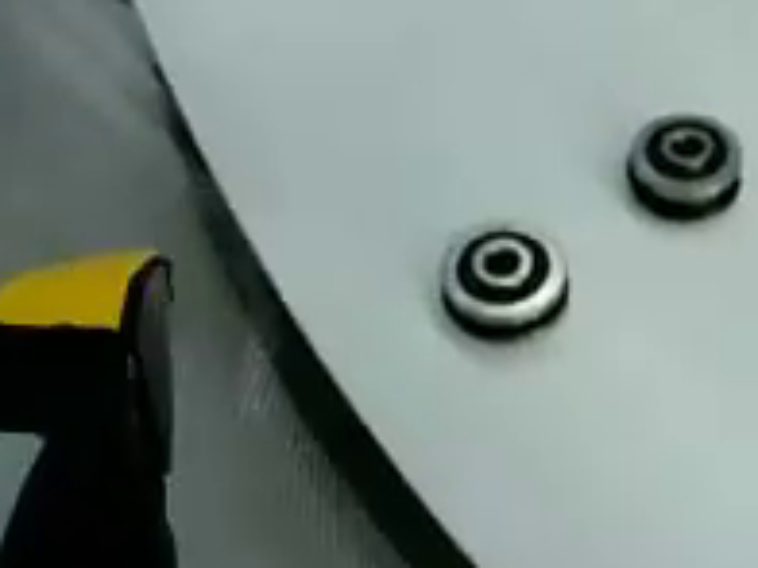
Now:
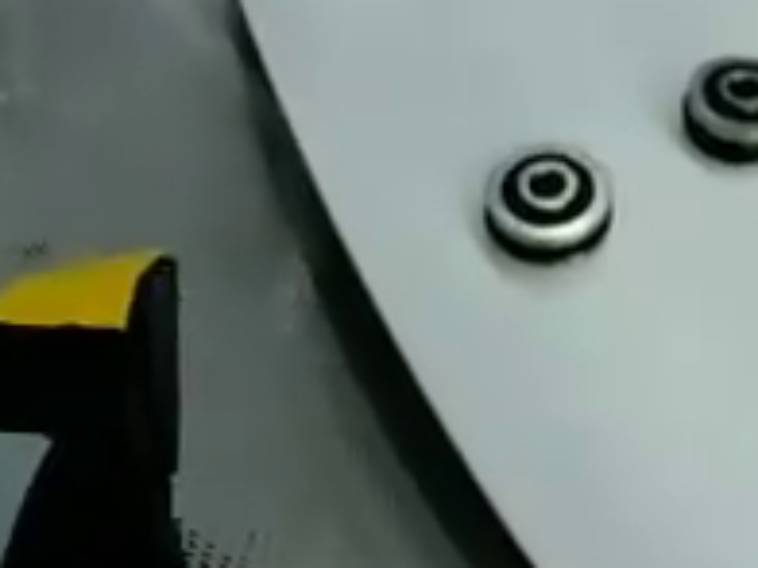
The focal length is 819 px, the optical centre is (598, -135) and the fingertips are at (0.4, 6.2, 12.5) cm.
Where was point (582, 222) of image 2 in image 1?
[539, 297]
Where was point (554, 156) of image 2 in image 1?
[506, 233]
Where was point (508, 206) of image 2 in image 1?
[464, 287]
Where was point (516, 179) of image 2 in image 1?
[470, 259]
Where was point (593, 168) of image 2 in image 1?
[546, 242]
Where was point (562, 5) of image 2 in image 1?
[496, 75]
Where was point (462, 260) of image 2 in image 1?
[422, 342]
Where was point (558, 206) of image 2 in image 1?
[514, 283]
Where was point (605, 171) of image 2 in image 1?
[557, 244]
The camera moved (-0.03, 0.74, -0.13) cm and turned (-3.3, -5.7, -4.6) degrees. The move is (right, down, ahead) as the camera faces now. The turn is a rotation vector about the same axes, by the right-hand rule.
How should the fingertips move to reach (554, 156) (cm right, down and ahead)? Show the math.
Match in image 1: (506, 233)
Lens distortion: too large to triangulate
Estimated depth ≈ 26.7 cm
Right of the camera ≈ -1.5 cm
Down from the camera ≈ 9.9 cm
From the fingertips = (right, down, depth) - fingertips = (-1.5, 9.9, 26.7) - (0.4, 6.2, 12.5) = (-1.9, 3.7, 14.2) cm
Between the fingers? no
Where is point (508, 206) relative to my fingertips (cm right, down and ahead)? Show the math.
Match in image 1: (464, 287)
Lens distortion: too large to triangulate
Estimated depth ≈ 24.9 cm
Right of the camera ≈ -2.9 cm
Down from the camera ≈ 11.1 cm
From the fingertips = (right, down, depth) - fingertips = (-2.9, 11.1, 24.9) - (0.4, 6.2, 12.5) = (-3.3, 4.9, 12.4) cm
Between the fingers? no
